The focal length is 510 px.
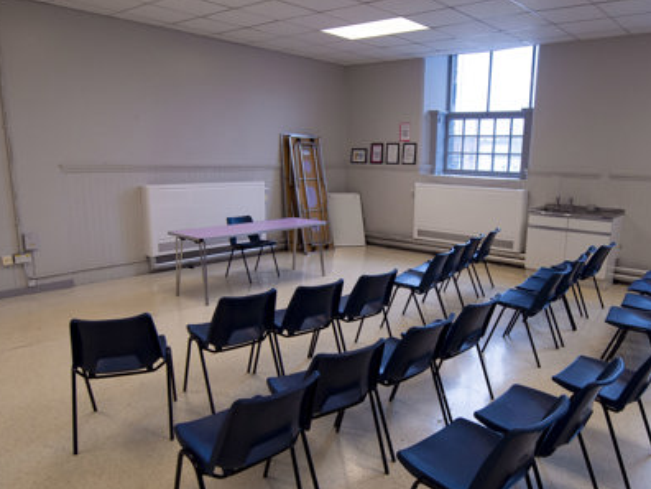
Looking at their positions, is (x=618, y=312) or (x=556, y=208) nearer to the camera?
(x=618, y=312)

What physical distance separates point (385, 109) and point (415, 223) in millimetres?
1950

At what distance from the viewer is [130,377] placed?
365cm

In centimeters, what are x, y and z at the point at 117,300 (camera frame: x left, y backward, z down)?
(208, -566, 59)

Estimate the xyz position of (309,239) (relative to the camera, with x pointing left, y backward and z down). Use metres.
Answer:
(0.19, -8.30, -0.06)

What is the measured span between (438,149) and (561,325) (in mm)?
4370

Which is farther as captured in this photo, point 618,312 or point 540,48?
point 540,48

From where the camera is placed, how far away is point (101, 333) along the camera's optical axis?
2737 mm

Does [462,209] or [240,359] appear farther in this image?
[462,209]

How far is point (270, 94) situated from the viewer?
786cm

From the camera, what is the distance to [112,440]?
289 centimetres

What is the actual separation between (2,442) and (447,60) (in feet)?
24.5

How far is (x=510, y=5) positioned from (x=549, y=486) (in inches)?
176

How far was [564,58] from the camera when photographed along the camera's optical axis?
6.35 m

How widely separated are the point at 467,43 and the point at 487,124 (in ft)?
4.46

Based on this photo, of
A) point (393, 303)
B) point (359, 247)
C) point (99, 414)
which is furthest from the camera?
point (359, 247)

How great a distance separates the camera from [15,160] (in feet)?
18.9

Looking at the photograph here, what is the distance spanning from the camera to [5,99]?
5.66 meters

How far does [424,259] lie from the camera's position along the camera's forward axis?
762 centimetres

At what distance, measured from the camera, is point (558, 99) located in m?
6.47

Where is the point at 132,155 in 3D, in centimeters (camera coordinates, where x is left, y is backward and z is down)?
(223, -661, -104)

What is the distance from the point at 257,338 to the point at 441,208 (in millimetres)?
5142

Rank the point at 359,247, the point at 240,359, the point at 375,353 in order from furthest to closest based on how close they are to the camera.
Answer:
1. the point at 359,247
2. the point at 240,359
3. the point at 375,353
